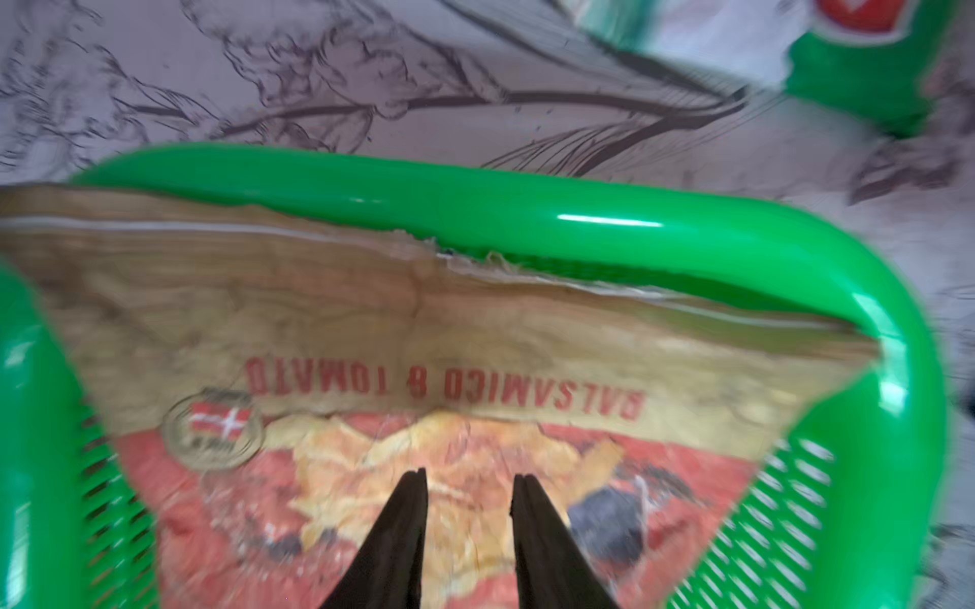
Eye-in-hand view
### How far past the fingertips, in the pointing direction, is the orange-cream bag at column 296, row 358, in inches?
0.9

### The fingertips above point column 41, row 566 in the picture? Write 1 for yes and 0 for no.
1

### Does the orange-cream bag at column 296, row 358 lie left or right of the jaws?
left

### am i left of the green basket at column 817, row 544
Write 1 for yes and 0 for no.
1

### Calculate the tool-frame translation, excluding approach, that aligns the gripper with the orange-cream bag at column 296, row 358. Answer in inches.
left by 2.1 and up by 1.0

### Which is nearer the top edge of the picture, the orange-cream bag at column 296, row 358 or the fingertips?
the orange-cream bag at column 296, row 358

